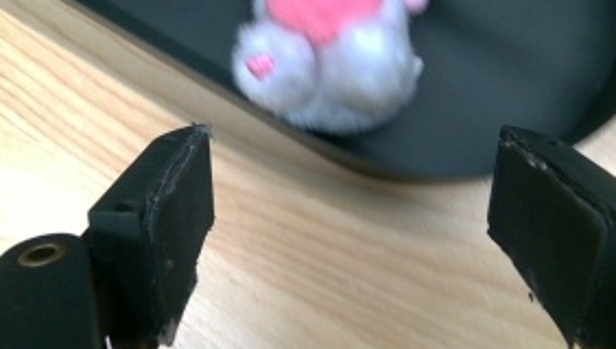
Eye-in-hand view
What depth does the camera see the plush toy located at 328,11 at in inches? -> The depth of the plush toy located at 328,11 is 4.8 inches.
What depth does the camera see the surface at 197,195 at in inches? -> The depth of the surface at 197,195 is 3.7 inches.
What depth does the camera see the surface at 614,203 at in inches? -> The depth of the surface at 614,203 is 2.7 inches.
What depth does the camera see the surface at 320,234 at in inches? -> The depth of the surface at 320,234 is 6.6 inches.
What depth does the camera see the surface at 562,313 at in inches? -> The depth of the surface at 562,313 is 3.2 inches.
